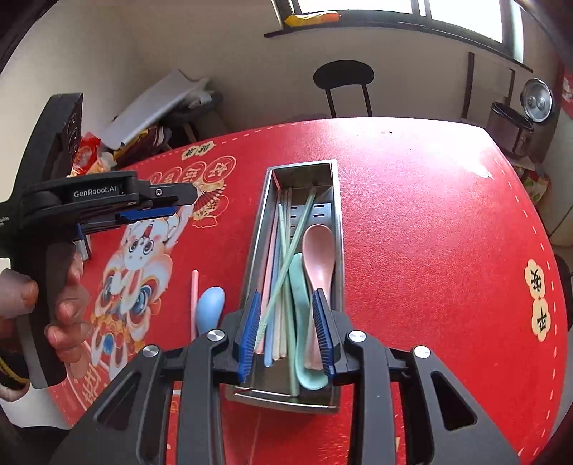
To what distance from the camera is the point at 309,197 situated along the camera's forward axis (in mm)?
297

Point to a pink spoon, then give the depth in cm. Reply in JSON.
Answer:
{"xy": [319, 261], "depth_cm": 22.7}

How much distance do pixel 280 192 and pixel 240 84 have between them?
3.329 ft

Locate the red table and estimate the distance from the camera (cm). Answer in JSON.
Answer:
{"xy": [430, 233], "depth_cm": 22.9}

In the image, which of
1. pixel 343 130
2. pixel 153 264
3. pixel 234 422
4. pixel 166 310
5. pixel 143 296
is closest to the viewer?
pixel 234 422

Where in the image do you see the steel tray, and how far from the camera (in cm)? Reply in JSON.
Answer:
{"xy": [338, 229], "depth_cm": 21.7}

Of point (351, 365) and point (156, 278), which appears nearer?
point (351, 365)

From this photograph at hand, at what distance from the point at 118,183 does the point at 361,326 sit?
231mm

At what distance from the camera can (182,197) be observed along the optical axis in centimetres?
16.1

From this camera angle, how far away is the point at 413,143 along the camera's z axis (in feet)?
1.060

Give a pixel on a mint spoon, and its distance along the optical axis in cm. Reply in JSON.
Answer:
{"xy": [301, 322], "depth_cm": 20.0}

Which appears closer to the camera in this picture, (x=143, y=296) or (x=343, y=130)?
(x=143, y=296)

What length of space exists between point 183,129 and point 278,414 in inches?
46.98

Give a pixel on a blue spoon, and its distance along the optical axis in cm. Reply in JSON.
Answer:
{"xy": [210, 309], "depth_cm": 22.9}

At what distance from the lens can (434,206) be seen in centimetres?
24.6

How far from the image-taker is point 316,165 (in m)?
0.283

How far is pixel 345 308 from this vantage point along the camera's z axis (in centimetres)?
21.2

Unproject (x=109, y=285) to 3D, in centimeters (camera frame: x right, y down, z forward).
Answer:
(-34.0, 9.2, 31.9)

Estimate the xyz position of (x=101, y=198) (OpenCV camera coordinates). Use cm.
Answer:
(-10.1, -2.2, 8.8)

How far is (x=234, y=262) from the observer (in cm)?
27.8

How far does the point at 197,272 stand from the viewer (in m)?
0.281

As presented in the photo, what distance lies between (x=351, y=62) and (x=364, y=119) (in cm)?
48.1

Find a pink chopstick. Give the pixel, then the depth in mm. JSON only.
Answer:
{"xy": [194, 297], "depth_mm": 254}
